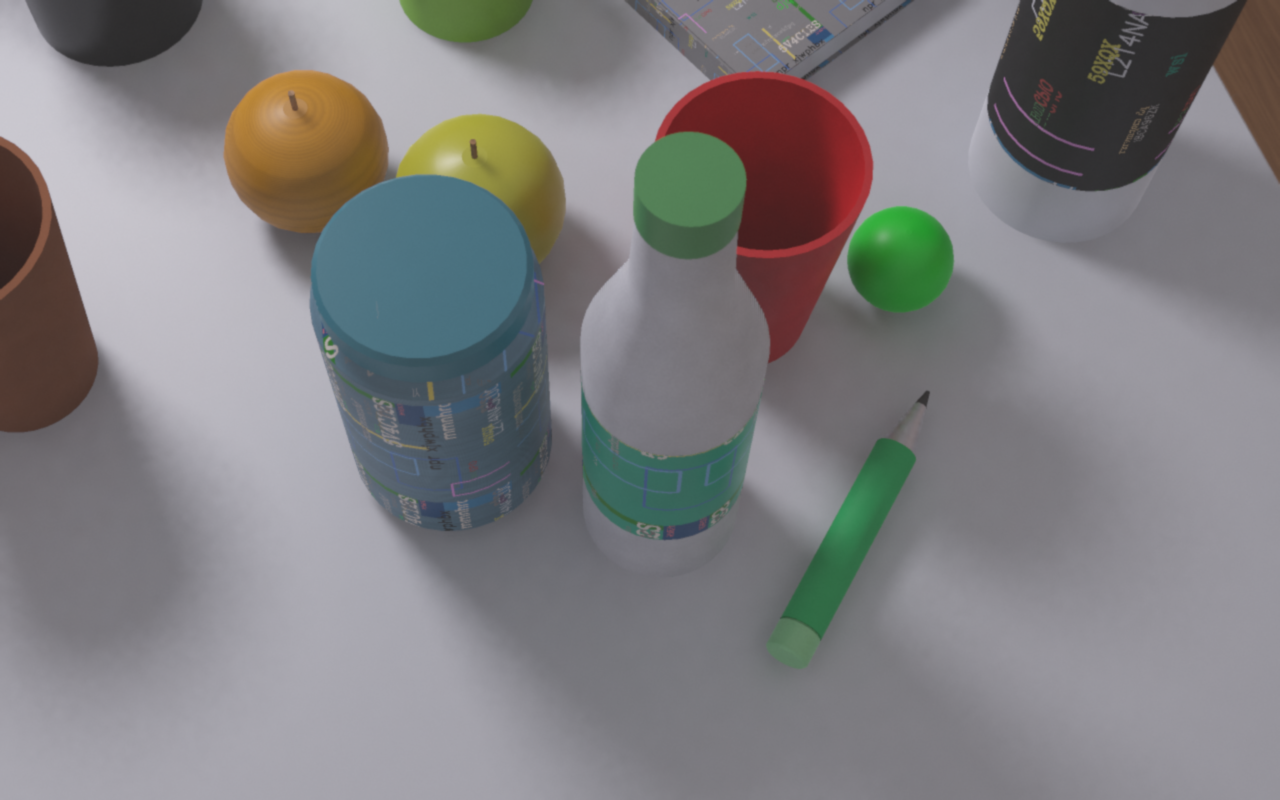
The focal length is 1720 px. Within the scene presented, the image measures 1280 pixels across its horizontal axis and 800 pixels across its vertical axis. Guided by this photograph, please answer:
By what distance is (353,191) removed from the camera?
2.233ft

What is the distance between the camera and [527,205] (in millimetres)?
661

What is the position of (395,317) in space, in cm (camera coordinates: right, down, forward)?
(-7.7, -2.6, 54.0)

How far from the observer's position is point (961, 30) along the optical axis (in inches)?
30.30

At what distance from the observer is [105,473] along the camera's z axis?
2.189ft

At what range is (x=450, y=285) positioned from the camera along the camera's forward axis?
0.55m

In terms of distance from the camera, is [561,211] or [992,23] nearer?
[561,211]

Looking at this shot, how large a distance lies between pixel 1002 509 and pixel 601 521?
16.1 centimetres

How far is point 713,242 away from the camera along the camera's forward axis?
0.46 m

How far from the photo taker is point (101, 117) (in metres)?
0.74

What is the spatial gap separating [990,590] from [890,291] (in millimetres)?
123

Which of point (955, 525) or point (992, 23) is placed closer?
point (955, 525)

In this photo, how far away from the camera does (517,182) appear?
65.9 centimetres

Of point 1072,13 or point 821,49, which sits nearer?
point 1072,13

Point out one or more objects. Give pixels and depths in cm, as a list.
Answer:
- marker [847, 541]: 64.4 cm
- ball [900, 259]: 67.1 cm

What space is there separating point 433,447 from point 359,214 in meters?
0.08

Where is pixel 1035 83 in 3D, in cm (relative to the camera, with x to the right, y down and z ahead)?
(15.0, -12.0, 65.0)
